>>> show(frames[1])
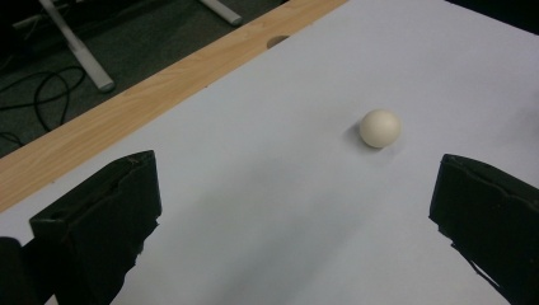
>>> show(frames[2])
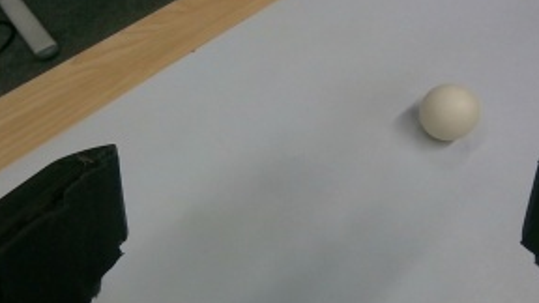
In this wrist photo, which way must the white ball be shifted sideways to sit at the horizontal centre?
Left.
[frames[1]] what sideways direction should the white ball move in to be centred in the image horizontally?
Left.
